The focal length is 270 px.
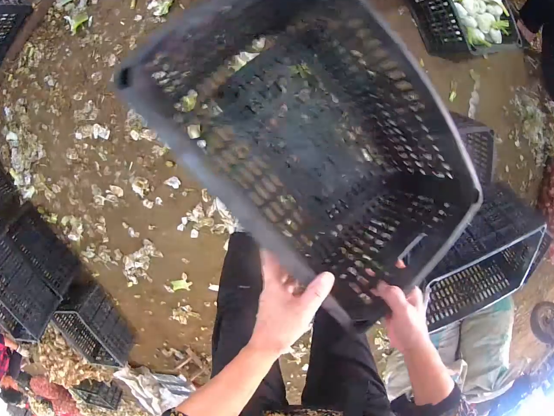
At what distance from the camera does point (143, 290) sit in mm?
1072

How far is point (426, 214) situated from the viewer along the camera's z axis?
40.4cm

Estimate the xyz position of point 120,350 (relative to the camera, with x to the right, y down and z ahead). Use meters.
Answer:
(-0.835, 0.744, 1.091)

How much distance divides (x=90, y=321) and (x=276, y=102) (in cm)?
123.7

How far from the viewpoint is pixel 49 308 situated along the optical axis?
0.767 metres

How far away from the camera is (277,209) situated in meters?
0.479

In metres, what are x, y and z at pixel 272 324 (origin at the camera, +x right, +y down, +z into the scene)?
(-0.004, 0.128, 0.273)

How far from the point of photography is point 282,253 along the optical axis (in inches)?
18.92

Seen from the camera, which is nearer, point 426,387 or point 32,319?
point 426,387

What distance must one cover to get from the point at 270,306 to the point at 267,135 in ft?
0.949

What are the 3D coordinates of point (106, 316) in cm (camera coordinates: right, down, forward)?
(-84.9, 51.8, 104.3)

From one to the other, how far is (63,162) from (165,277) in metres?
0.656

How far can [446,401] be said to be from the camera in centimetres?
24.1

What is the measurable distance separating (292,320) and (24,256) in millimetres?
1187

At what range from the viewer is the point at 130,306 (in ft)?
3.635

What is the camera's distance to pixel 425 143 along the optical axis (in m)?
0.374

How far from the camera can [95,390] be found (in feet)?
4.994

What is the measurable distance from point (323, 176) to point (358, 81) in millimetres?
188

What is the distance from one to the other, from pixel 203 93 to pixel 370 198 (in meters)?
0.368
